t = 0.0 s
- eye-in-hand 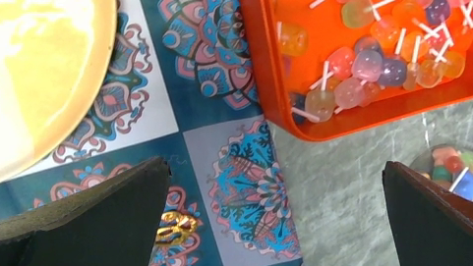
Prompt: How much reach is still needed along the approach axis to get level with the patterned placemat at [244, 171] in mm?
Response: 61

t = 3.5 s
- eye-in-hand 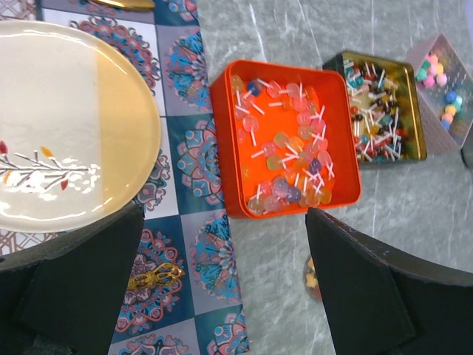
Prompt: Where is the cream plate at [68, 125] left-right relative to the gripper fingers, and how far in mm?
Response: 164 left

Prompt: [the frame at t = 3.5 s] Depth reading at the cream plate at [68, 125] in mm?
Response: 288

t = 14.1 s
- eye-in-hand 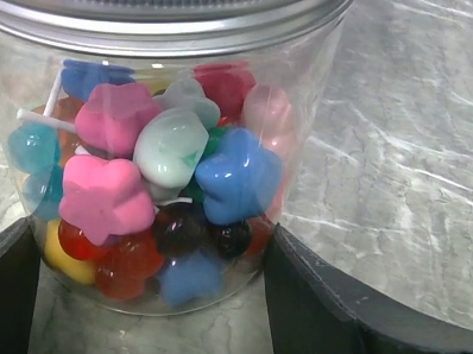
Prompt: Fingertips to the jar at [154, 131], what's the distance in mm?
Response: 67

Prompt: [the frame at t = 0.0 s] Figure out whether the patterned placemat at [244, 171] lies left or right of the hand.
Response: left

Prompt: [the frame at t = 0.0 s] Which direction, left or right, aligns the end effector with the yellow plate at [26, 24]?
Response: left

